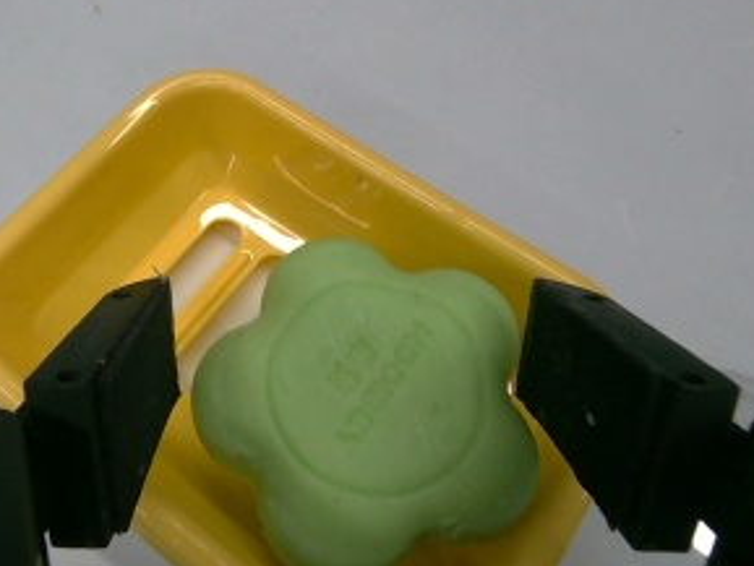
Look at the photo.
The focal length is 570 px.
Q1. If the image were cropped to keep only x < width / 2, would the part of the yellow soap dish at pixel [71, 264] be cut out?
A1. no

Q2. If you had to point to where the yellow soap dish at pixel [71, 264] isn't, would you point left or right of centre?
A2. right

